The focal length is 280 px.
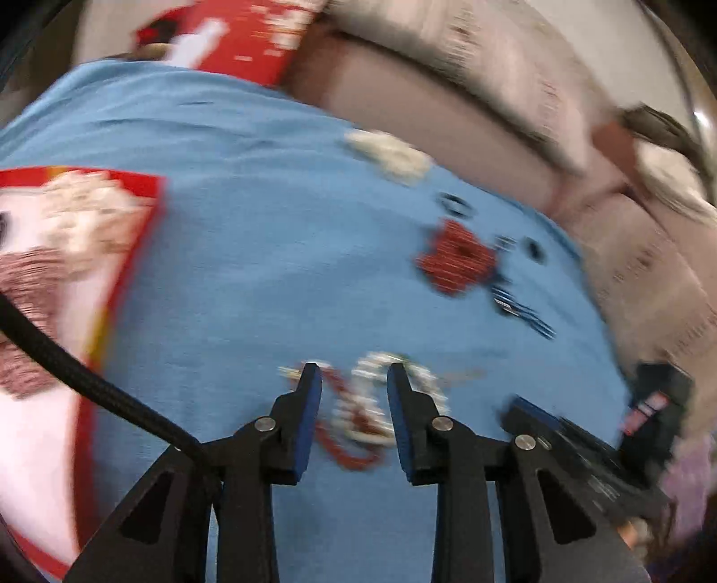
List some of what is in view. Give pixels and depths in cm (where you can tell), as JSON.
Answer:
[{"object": "blue cloth", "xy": [251, 250], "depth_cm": 18.5}, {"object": "beige sofa", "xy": [448, 103], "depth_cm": 42.7}, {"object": "red box", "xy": [67, 278]}]

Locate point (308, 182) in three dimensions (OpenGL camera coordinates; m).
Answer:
(-0.048, 0.118, -0.255)

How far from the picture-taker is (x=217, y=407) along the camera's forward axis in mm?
123

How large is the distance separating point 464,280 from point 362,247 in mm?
108

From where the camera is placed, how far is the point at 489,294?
0.297m

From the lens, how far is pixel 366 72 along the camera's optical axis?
15.10 inches

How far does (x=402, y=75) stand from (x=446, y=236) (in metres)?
0.383

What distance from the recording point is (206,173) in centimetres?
20.4

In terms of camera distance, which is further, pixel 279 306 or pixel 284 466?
pixel 279 306

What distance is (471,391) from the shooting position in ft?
0.679

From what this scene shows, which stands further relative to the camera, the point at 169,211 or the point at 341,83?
the point at 341,83

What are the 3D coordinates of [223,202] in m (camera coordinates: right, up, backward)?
(-0.108, 0.080, -0.195)

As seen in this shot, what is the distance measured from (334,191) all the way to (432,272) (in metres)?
0.127

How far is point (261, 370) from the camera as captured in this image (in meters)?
0.147

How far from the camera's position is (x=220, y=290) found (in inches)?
6.30

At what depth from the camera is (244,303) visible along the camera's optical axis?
163 millimetres

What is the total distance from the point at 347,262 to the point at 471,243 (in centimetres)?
13.7

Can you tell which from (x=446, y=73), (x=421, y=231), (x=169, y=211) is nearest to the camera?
(x=169, y=211)
